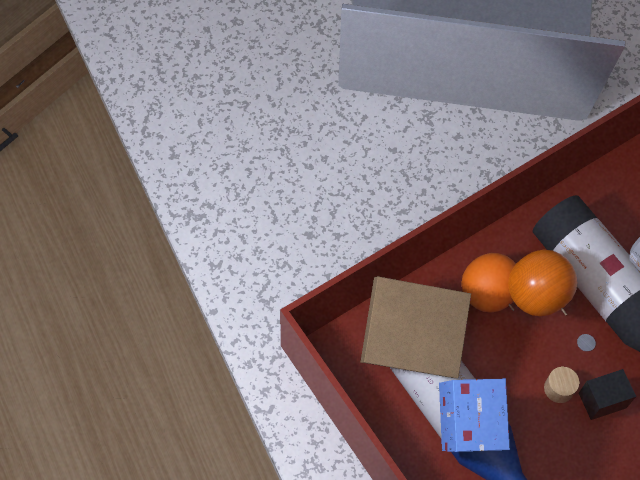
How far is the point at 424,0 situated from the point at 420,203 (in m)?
0.333

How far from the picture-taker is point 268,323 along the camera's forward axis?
1.481 metres

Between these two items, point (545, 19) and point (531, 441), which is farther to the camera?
point (545, 19)

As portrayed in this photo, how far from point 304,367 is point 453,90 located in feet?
1.494

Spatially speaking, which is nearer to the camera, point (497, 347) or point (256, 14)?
point (497, 347)

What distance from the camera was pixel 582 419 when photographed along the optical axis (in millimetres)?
1431

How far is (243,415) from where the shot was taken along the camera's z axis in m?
2.201

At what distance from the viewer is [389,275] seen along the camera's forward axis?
1.471 meters

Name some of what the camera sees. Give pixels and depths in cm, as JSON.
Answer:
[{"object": "coin", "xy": [586, 342], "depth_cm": 147.4}, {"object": "block", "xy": [607, 394], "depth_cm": 139.8}]

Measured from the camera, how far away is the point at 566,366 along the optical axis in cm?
146.1

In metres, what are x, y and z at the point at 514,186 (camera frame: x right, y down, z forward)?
(0.249, -0.069, 1.480)

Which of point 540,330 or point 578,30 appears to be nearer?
point 540,330

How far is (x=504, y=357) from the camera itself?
1.465 metres

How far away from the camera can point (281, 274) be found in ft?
4.961

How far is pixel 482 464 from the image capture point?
134.5 centimetres

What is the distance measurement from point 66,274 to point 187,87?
80.9cm

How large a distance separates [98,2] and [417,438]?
0.794 meters

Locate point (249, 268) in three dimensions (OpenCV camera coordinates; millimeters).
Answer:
(-92, 37, 1515)
